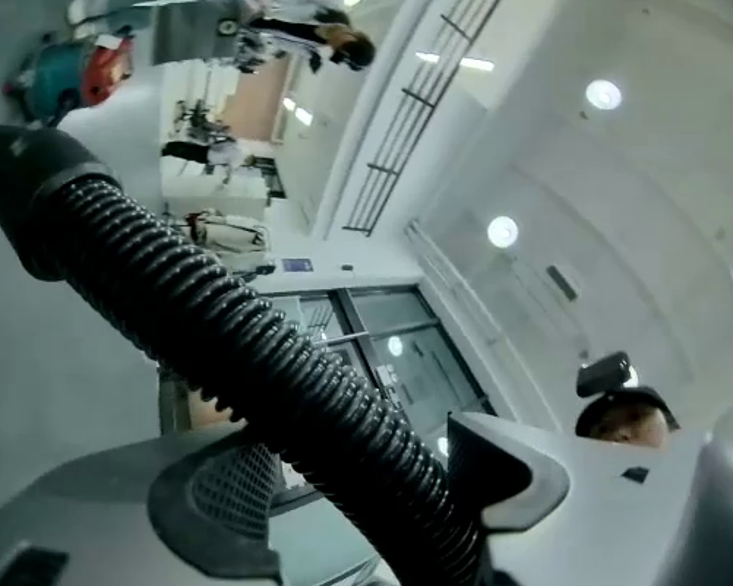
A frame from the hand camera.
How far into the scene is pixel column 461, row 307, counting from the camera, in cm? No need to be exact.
The depth is 390 cm.
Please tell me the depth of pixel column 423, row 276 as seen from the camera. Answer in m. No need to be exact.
It's 4.33 m away.
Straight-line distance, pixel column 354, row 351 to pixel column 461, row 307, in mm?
Just about 2179 mm.
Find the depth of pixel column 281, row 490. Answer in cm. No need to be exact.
Depth: 164 cm.
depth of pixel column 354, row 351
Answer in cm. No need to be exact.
Depth: 302 cm.
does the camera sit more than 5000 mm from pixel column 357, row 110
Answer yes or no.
No
